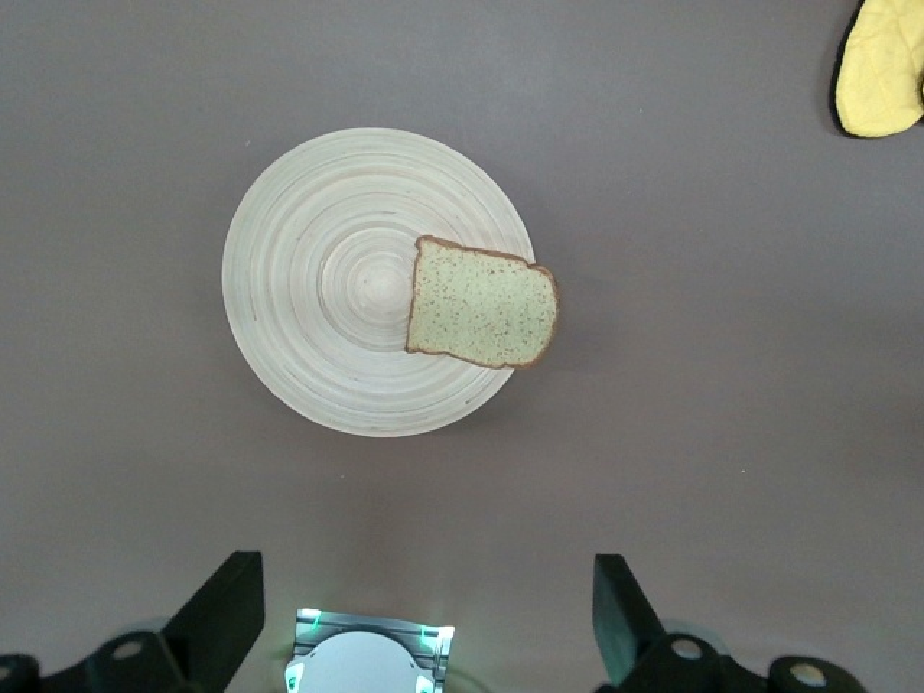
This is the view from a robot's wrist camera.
the plate near (x=325, y=230) depth (from camera) (mm):
537
dist the plate near (x=325, y=230) to the bread near (x=485, y=303) (mm):
170
object width the bread near (x=485, y=303) (mm):
140
